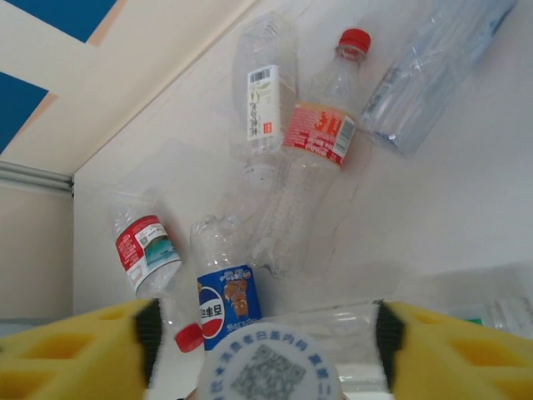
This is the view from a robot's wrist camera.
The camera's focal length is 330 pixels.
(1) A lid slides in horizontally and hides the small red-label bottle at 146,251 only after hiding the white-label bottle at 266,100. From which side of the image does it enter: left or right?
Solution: right
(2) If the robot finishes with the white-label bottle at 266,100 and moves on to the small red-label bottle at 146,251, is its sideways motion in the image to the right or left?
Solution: left
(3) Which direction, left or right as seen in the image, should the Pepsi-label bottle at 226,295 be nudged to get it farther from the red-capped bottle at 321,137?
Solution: left
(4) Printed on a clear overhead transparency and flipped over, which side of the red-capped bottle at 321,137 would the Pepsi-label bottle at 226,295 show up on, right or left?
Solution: right
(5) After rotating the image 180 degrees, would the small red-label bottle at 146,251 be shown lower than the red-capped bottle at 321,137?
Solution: no
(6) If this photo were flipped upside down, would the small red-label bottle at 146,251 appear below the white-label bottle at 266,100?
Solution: no
